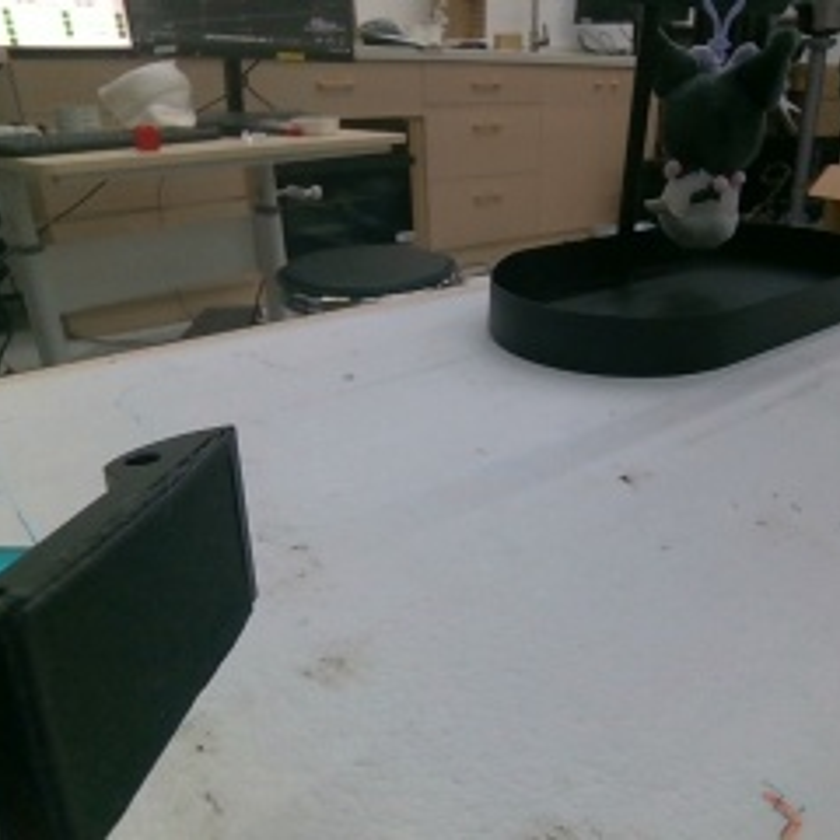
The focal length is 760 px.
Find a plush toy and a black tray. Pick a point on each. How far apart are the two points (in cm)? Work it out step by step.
Plush toy: at (719, 92), depth ≈ 44.1 cm
Black tray: at (652, 323), depth ≈ 35.6 cm
Difference in the image plane ≈ 15.5 cm
Depth difference = 44.1 − 35.6 = 8.5 cm
Total distance = √(difference in the image plane² + depth difference²) = √(15.5² + 8.5²) = 17.7 cm
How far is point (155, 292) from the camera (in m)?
1.797
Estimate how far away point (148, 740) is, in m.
0.071
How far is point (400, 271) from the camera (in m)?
1.300
